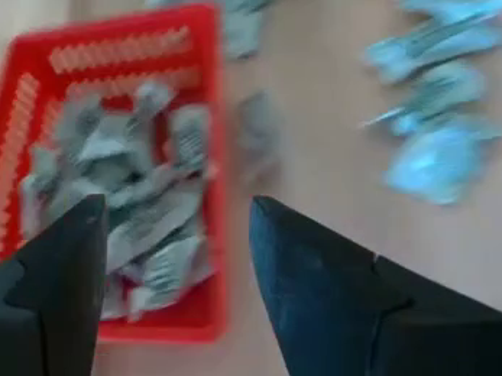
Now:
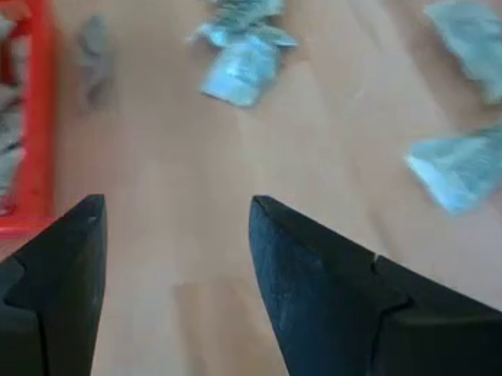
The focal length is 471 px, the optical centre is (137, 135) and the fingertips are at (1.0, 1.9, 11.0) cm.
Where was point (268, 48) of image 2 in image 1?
[471, 138]
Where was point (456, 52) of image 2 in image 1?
out of view
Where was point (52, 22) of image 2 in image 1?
[223, 98]
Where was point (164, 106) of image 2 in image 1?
[342, 197]
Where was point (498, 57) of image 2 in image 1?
out of view
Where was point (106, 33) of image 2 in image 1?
[270, 111]
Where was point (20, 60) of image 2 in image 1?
[180, 135]
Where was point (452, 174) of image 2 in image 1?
out of view
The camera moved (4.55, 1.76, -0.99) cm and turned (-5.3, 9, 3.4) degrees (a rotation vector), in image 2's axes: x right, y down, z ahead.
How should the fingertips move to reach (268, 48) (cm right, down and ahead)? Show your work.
Match in image 1: (471, 138)
Lens distortion: small
Without the rotation = (471, 138) rotated by (5.3, -9, -3.4) degrees = (370, 80)
Disparity in x = 370 - 268 = 102 px
Pixels from centre = 370 - 137 = 233 px
Depth = (focal length × move right - pixels from centre × move ahead) / disparity = (471 × 4.55 - 233 × (-0.99)) / 102 = (2143.05 - (-230.67)) / 102 = 2373.72 / 102 = 23.3 cm
Right of the camera = (x - centre x) × depth / focal length = (268 - 137) × 23.3 / 471 = 6.5 cm
Down from the camera = (y - centre y) × depth / focal length = (48 - 135) × 23.3 / 471 = -4.3 cm
From the fingertips = (right, down, depth) - fingertips = (6.5, -4.3, 23.3) - (1.0, 1.9, 11.0) = (5.5, -6.2, 12.3) cm
Would closing now pinch that exact spot? no
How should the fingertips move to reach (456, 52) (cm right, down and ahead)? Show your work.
Match in image 1: out of view, so can't triangulate
Depth ≈ 20.8 cm
Right of the camera ≈ 14.3 cm
Down from the camera ≈ -3.7 cm
From the fingertips = (right, down, depth) - fingertips = (14.3, -3.7, 20.8) - (1.0, 1.9, 11.0) = (13.3, -5.6, 9.8) cm
Would closing now pinch that exact spot? no
